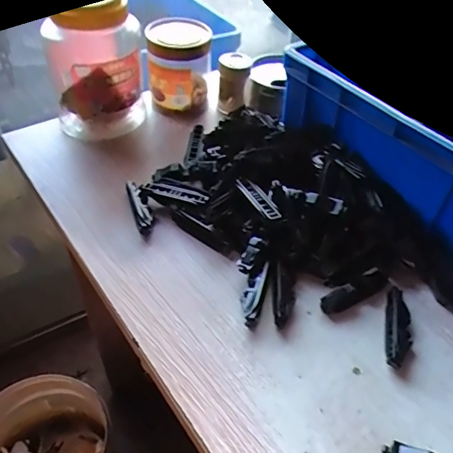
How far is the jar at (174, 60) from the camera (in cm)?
61.1
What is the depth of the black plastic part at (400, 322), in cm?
39.6
